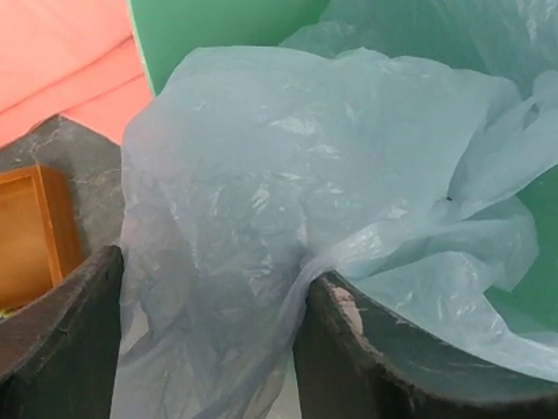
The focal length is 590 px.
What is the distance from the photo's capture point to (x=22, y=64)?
16.31 inches

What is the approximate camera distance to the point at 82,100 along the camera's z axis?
0.418m

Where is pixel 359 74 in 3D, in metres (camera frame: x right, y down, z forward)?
(0.021, -0.036, 0.161)

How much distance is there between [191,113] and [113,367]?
0.209 feet

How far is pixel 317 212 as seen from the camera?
0.146 metres

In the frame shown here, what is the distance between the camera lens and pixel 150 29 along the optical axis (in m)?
0.172

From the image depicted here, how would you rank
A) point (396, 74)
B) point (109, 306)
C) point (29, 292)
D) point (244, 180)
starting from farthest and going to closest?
point (29, 292), point (396, 74), point (244, 180), point (109, 306)

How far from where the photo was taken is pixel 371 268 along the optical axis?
6.02 inches

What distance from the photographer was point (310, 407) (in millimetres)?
121

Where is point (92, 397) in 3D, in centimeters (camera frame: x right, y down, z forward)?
(-3.5, 3.5, 10.6)

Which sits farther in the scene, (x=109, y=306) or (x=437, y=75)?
(x=437, y=75)

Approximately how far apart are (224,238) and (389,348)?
0.208 ft

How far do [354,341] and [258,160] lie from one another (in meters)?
0.066

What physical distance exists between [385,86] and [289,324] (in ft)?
0.225

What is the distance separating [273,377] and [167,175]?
0.055m

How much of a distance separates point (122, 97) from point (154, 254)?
1.006ft

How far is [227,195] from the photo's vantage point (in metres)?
0.143

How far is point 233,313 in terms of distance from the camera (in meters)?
0.142

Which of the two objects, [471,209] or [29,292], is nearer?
[471,209]

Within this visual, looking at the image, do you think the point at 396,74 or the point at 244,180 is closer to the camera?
the point at 244,180

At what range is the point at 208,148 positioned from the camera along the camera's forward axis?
0.475 ft

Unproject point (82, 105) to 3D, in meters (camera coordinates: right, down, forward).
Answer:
(-0.146, -0.077, 0.420)

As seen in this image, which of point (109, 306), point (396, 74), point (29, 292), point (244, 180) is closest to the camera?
point (109, 306)
